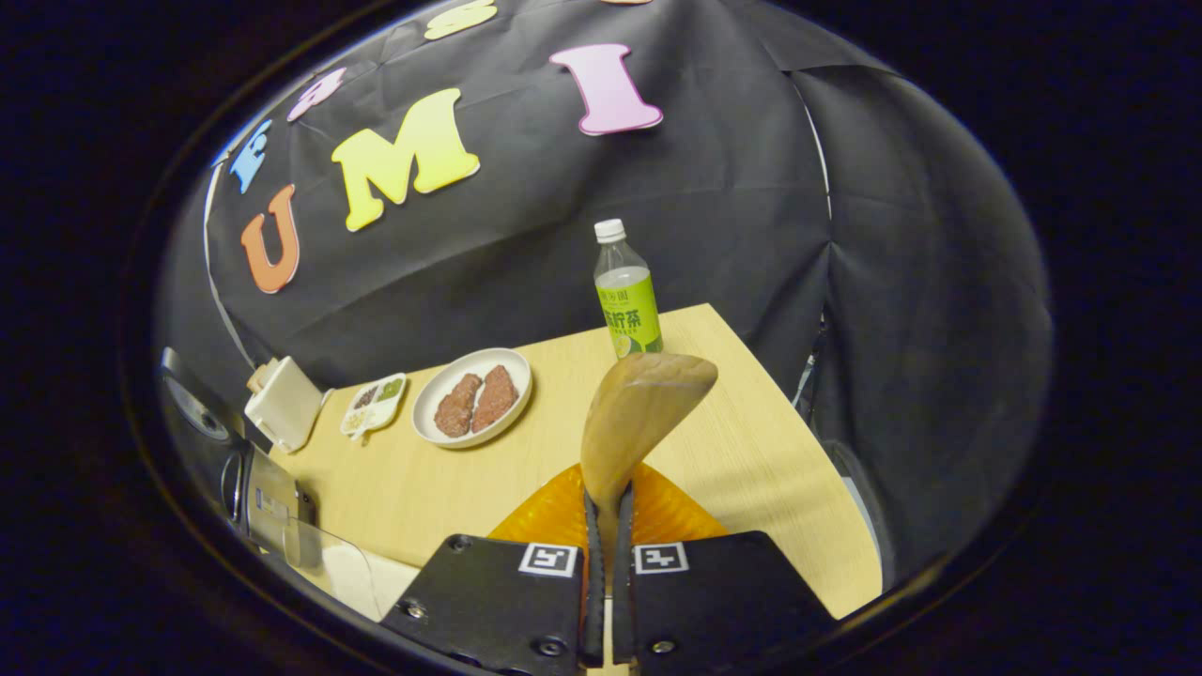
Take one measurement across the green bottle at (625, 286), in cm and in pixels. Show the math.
Physical size ≈ 5.8 cm
Edge pixels: (599, 292), (651, 282)
Size in the image = √((651 − 599)² + (292 − 282)²) = 53 px
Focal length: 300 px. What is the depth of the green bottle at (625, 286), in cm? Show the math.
Depth = focal length × physical size / size in the image = 300 × 5.8 / 53 = 32.8 cm
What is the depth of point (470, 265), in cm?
57.7
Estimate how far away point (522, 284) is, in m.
0.619
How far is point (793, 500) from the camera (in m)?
0.190
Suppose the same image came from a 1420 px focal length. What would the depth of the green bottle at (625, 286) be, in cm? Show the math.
Depth = focal length × physical size / size in the image = 1420 × 5.8 / 53 = 155.4 cm
